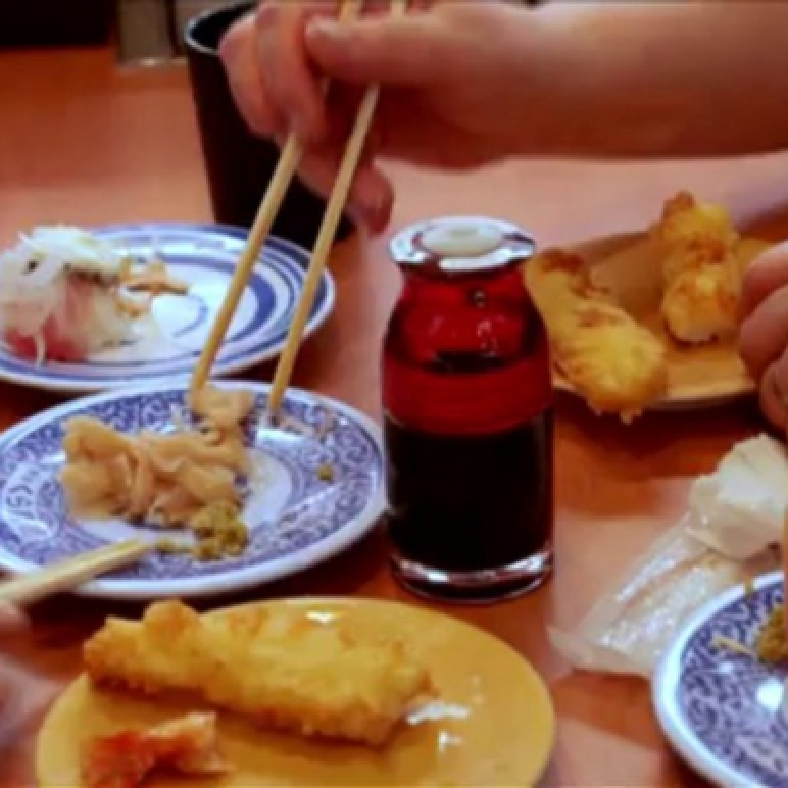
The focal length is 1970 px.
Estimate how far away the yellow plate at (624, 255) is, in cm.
115.2
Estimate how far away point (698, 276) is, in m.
1.14
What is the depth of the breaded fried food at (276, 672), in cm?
77.7
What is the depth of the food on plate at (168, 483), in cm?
93.9
